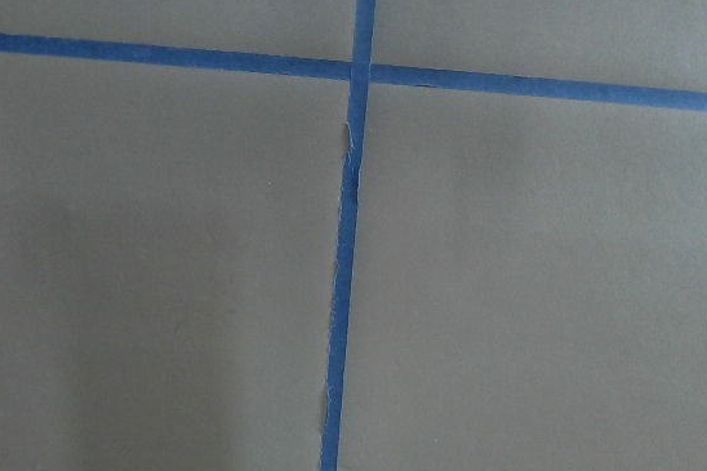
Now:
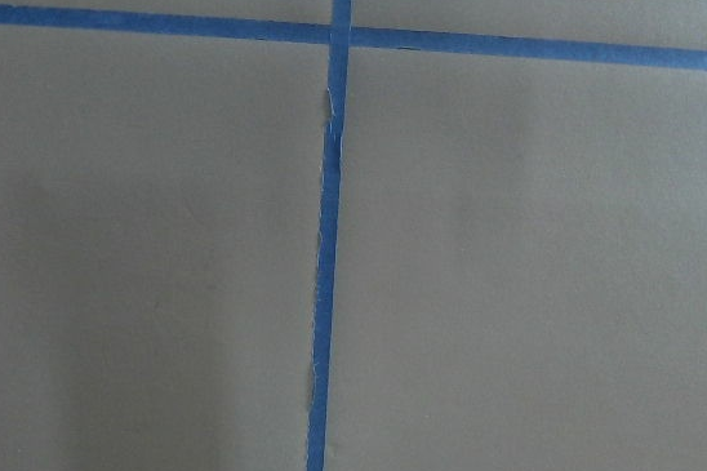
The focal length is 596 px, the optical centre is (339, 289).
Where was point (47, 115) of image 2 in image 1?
[75, 142]
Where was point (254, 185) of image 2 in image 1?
[274, 213]
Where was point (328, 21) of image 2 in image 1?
[349, 58]
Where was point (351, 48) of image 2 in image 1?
[371, 84]
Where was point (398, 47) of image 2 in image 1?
[415, 84]
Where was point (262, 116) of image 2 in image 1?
[283, 148]
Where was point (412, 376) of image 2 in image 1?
[423, 401]
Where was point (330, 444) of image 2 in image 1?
[342, 466]
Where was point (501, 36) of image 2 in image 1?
[515, 76]
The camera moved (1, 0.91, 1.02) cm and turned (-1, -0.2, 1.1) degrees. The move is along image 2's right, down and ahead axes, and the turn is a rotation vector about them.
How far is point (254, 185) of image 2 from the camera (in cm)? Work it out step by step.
In image 1: (274, 213)
Lens distortion: small
Without the rotation = (274, 213) rotated by (1, 0.2, -1.1) degrees = (274, 204)
Parallax in x = 274 - 254 = 20 px
Pixels from centre = 274 - 339 = -65 px
Depth = (focal length × move right - pixels from centre × move ahead) / parallax = (596 × 1 - (-65) × 1.02) / 20 = (596 - (-66.3)) / 20 = 662.3 / 20 = 33.1 cm
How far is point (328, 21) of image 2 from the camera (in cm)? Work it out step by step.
In image 1: (349, 58)
Lens distortion: small
Without the rotation = (349, 58) rotated by (1, 0.2, -1.1) degrees = (347, 46)
Parallax in y = 46 - 21 = 25 px
Pixels from centre = 46 - 289 = -243 px
Depth = (focal length × move down - pixels from centre × move ahead) / parallax = (596 × 0.91 - (-243) × 1.02) / 25 = (542.36 - (-247.86)) / 25 = 790.22 / 25 = 31.6 cm
